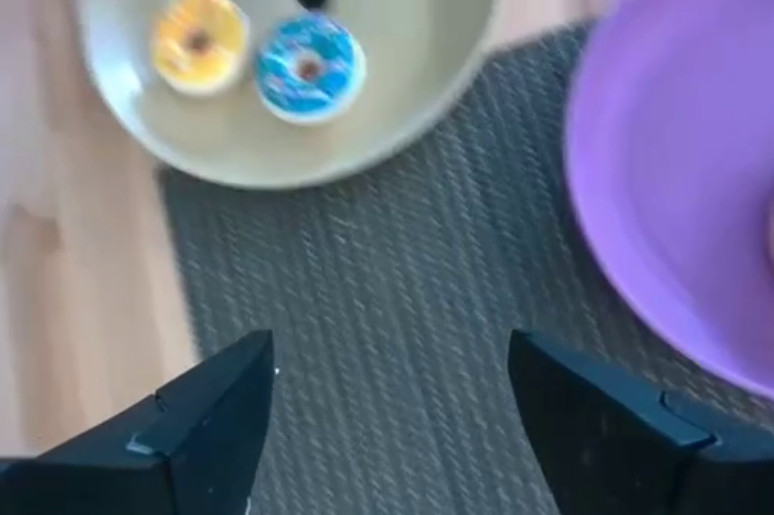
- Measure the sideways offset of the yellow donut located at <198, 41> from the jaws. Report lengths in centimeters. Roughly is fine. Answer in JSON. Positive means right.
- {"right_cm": -8}
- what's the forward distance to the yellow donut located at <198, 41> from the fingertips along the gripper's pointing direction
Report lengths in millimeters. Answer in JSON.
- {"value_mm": 159}
